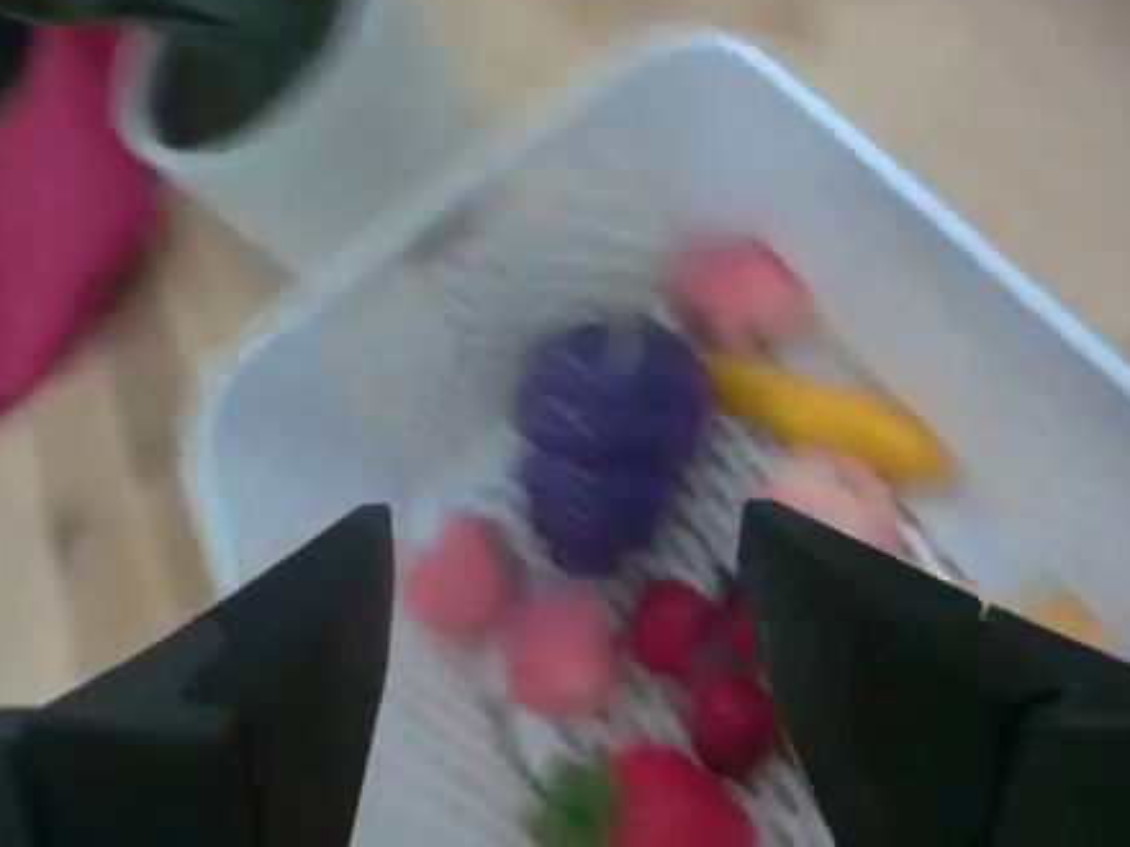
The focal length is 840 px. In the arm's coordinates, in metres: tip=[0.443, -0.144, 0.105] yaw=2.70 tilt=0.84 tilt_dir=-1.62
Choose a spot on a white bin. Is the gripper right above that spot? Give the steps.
White bin: at (1110, 504)
Going straight down, the gripper lands at: (706, 626)
Offset right in the image ≈ 0.081 m
Offset up in the image ≈ 0.016 m
Image right, in the arm's axes = (cos(yaw), sin(yaw)) = (cos(2.70), sin(2.70)) = (-0.904, 0.427)
Image up, in the arm's axes = (-sin(yaw), cos(yaw)) = (-0.427, -0.904)
Move = offset right × image right + offset up × image up = 0.081 × (-0.904, 0.427) + 0.016 × (-0.427, -0.904) = (-0.080, 0.020) m
New position = tip + move = (0.443, -0.144) + (-0.080, 0.020) = (0.363, -0.124) m
Distance to move = √((-0.080)² + 0.020²) = 0.082 m
Lined up (within 0.02 m)? 0.082 ≥ 0.02, so no
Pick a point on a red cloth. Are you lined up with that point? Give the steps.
Red cloth: at (37, 222)
Going straight down, the gripper lands at: (706, 626)
Offset right in the image ≈ -0.265 m
Offset up in the image ≈ 0.182 m
Image right, in the arm's axes = (cos(yaw), sin(yaw)) = (cos(2.70), sin(2.70)) = (-0.904, 0.427)
Image up, in the arm's axes = (-sin(yaw), cos(yaw)) = (-0.427, -0.904)
Move = offset right × image right + offset up × image up = -0.265 × (-0.904, 0.427) + 0.182 × (-0.427, -0.904) = (0.162, -0.278) m
New position = tip + move = (0.443, -0.144) + (0.162, -0.278) = (0.605, -0.422) m
Distance to move = √(0.162² + (-0.278)²) = 0.322 m
Lined up (within 0.02 m)? 0.322 ≥ 0.02, so no
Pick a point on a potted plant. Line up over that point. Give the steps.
Potted plant: at (288, 111)
Going straight down, the gripper lands at: (706, 626)
Offset right in the image ≈ -0.093 m
Offset up in the image ≈ 0.142 m
Image right, in the arm's axes = (cos(yaw), sin(yaw)) = (cos(2.70), sin(2.70)) = (-0.904, 0.427)
Image up, in the arm's axes = (-sin(yaw), cos(yaw)) = (-0.427, -0.904)
Move = offset right × image right + offset up × image up = -0.093 × (-0.904, 0.427) + 0.142 × (-0.427, -0.904) = (0.023, -0.168) m
New position = tip + move = (0.443, -0.144) + (0.023, -0.168) = (0.466, -0.312) m
Distance to move = √(0.023² + (-0.168)²) = 0.170 m
Lined up already (within 0.02 m)? 0.170 ≥ 0.02, so no
